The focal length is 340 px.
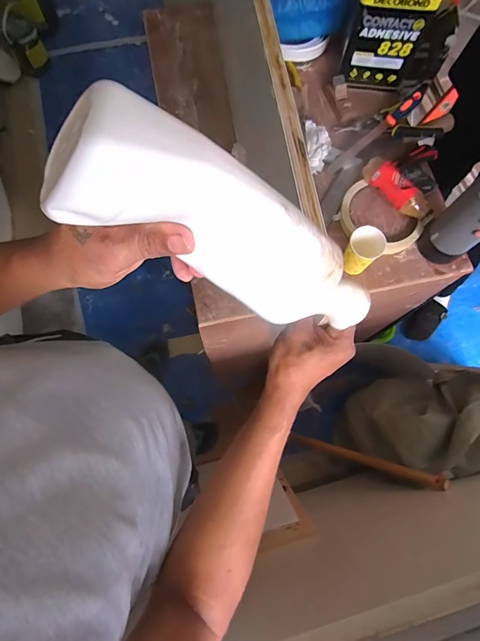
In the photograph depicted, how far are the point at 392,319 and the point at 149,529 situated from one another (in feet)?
3.091

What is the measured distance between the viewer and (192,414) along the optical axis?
140.5cm

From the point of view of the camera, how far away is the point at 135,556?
292 millimetres

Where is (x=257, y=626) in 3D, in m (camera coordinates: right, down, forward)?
(0.025, 0.428, 0.482)

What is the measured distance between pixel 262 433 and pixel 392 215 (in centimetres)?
63.4

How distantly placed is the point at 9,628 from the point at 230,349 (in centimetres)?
80.6

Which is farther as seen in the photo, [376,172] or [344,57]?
[344,57]

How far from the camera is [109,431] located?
0.971 ft

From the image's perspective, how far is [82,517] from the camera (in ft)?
0.742

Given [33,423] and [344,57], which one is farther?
[344,57]

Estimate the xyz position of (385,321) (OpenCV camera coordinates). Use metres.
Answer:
(0.449, 0.002, 1.059)

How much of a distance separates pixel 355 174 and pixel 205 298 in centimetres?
44.5

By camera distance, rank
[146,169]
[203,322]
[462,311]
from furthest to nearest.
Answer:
1. [462,311]
2. [203,322]
3. [146,169]

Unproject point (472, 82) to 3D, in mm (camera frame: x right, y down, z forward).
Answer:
(604, -617, 893)

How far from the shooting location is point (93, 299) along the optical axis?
1.577 m

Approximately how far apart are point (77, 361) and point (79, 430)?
0.311 ft

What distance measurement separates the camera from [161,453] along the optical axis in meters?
0.361

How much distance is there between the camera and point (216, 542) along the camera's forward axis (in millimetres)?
331

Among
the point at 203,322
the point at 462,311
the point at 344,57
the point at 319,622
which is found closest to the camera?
the point at 319,622

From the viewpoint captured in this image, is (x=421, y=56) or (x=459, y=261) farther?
(x=421, y=56)

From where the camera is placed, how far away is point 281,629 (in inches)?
18.34

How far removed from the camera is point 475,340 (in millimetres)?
1515

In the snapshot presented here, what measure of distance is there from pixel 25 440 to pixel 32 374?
71 mm
